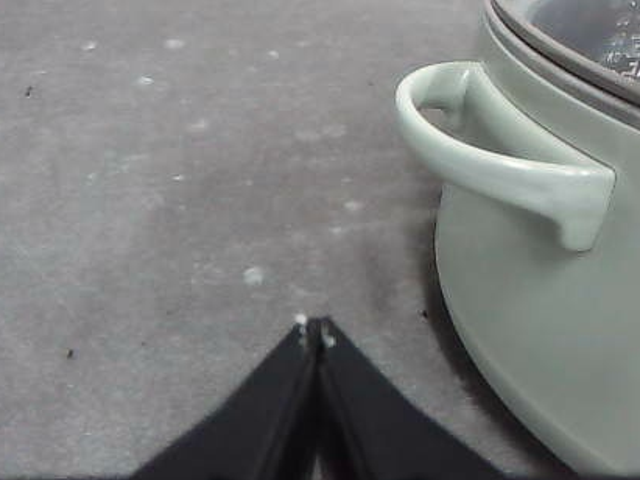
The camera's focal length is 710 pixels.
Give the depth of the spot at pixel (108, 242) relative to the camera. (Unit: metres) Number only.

0.346

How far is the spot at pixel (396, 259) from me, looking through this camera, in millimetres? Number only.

337

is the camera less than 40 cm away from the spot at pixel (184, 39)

No

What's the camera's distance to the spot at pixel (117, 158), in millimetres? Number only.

410

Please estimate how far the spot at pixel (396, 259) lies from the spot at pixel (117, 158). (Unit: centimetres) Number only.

18.0

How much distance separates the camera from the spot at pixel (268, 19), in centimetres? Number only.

60.1

